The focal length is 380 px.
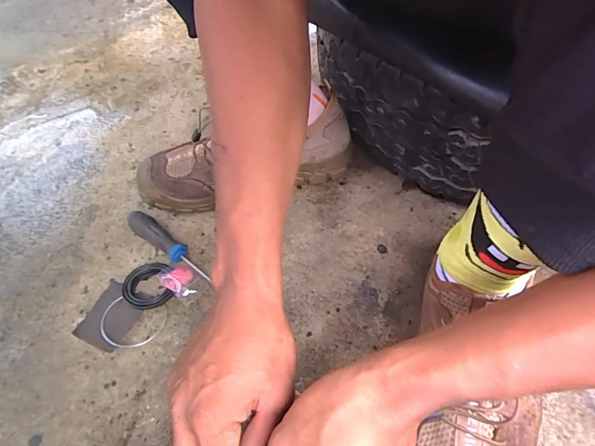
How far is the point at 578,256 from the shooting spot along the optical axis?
0.581ft

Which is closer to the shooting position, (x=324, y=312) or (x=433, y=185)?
(x=324, y=312)

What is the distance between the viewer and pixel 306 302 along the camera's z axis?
1.355ft

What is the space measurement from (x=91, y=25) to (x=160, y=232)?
689 millimetres

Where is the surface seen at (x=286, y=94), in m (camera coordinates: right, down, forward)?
(-0.009, -0.101, 0.299)

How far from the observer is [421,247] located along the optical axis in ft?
1.473

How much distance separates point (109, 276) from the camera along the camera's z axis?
452 millimetres

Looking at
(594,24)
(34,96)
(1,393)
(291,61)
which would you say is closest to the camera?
(594,24)

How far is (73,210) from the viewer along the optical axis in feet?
1.713

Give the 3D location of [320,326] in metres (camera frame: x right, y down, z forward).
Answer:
(0.024, 0.107, 0.395)

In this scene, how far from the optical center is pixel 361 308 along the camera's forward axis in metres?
0.404

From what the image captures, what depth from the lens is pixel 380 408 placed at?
207mm

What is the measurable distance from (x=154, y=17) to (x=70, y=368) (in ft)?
2.624

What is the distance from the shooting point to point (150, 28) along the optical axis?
0.851 metres

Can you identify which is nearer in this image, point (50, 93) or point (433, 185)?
point (433, 185)

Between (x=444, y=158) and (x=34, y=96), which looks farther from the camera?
(x=34, y=96)

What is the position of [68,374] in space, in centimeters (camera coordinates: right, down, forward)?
(-22.9, 15.2, 38.2)

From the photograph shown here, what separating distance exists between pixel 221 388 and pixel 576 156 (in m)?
0.221

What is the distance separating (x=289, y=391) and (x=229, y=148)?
18.3cm

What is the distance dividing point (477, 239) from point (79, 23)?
99.5cm

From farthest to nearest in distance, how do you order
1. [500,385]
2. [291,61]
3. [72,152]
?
[72,152] → [291,61] → [500,385]

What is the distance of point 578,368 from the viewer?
166 millimetres

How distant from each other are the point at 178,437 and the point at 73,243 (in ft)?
1.109
